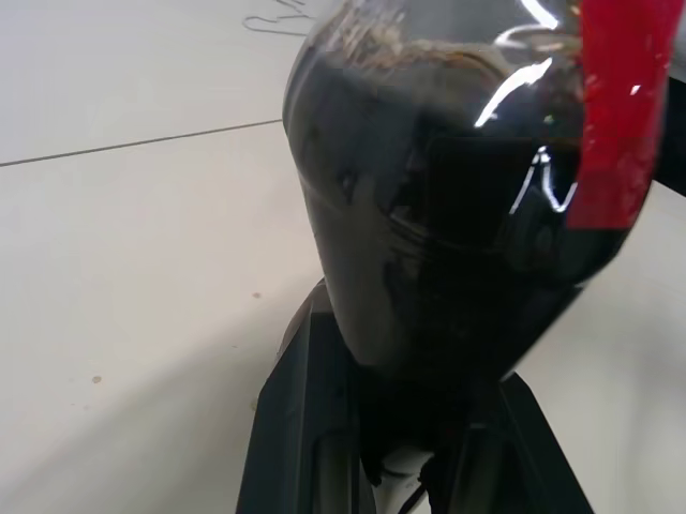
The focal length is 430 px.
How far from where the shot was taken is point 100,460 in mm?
138

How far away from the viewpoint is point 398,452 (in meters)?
0.069

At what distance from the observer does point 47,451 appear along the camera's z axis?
135mm

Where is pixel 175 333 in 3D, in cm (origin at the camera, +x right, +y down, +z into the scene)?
(-7.1, 3.1, 18.1)

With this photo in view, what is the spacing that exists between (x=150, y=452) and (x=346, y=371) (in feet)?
0.381

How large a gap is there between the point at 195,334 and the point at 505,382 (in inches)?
5.76

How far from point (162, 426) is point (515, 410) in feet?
0.431

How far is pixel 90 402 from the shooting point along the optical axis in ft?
0.494

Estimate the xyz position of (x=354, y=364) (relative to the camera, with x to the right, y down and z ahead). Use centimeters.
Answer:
(0.2, 1.6, 6.5)

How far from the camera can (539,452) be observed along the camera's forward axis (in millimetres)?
60

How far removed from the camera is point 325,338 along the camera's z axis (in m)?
0.067

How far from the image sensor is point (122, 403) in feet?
0.504

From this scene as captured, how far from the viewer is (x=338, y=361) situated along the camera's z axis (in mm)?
64

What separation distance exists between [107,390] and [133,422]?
0.65 inches

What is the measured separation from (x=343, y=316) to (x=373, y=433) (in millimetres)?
21

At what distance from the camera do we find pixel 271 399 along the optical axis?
0.061 metres

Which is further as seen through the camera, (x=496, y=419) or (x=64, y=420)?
(x=64, y=420)

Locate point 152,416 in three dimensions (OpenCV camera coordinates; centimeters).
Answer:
(-6.9, 5.7, 15.4)

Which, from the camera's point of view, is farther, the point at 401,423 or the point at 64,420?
the point at 64,420
